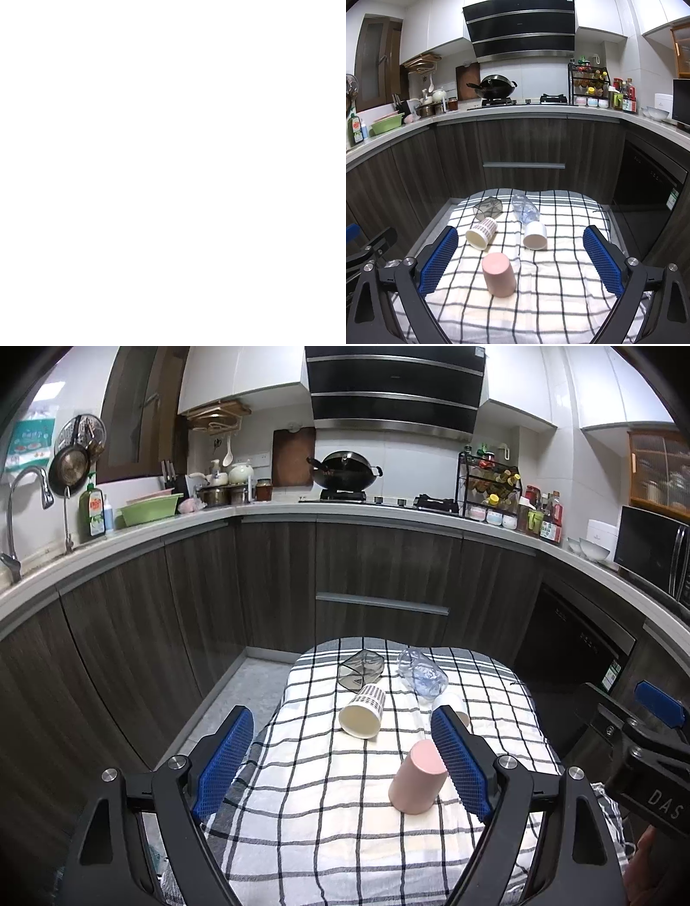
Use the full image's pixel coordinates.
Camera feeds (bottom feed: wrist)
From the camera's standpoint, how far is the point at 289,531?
1035 mm

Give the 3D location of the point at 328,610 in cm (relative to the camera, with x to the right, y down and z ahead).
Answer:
(-6.1, -12.2, 119.8)

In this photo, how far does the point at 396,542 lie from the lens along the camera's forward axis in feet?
3.252

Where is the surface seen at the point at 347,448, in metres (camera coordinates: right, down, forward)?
(0.030, -1.116, 1.270)

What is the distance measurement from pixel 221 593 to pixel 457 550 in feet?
3.331

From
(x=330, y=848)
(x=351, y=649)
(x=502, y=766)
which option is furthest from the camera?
(x=351, y=649)

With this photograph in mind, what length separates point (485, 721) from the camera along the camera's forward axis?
0.475 metres

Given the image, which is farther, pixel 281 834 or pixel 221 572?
pixel 221 572

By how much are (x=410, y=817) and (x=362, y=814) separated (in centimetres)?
7.1

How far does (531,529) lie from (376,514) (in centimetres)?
76.8

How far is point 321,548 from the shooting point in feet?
3.461

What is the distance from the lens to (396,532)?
96.9cm

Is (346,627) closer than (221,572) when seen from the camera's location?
No

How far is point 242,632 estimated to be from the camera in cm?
132.7

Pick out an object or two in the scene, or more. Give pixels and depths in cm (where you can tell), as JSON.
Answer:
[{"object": "pink cup", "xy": [416, 779], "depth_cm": 28.4}, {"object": "clear plastic bottle", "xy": [421, 674]}, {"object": "patterned paper cup", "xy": [363, 710], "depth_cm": 42.1}, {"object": "dark clear container", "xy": [361, 670]}, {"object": "checked cloth", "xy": [328, 812], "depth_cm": 31.8}, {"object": "white cup", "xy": [451, 703]}]

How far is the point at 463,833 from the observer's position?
0.276m

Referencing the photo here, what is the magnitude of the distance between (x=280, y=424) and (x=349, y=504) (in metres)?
0.945

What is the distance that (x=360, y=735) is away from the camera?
44.4 centimetres
